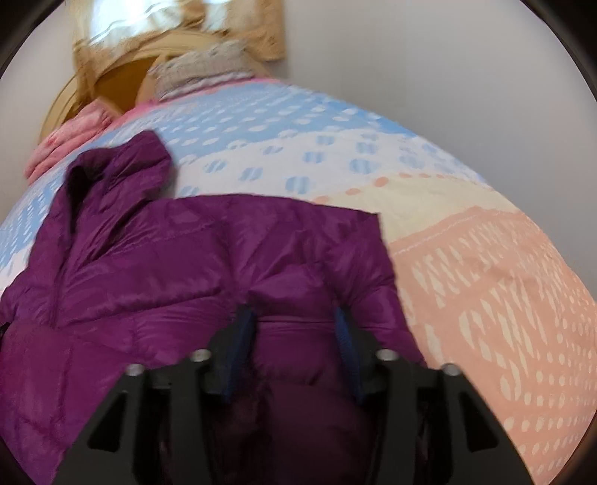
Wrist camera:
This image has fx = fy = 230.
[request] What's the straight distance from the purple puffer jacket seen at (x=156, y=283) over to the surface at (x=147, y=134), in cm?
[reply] Approx. 24.7 centimetres.
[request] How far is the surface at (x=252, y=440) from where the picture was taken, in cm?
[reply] Approx. 6.6 centimetres.
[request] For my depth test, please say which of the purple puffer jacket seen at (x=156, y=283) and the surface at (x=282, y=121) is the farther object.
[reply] The surface at (x=282, y=121).
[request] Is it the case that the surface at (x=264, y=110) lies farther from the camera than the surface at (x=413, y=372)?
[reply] Yes.
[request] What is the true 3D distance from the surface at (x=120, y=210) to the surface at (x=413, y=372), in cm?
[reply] Approx. 23.7 centimetres.
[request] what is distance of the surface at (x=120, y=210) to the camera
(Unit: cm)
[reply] Approx. 16.2 centimetres.
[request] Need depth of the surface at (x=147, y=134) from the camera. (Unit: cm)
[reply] Approx. 23.7 centimetres.
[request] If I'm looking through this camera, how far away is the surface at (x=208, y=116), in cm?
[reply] Approx. 43.0 centimetres.
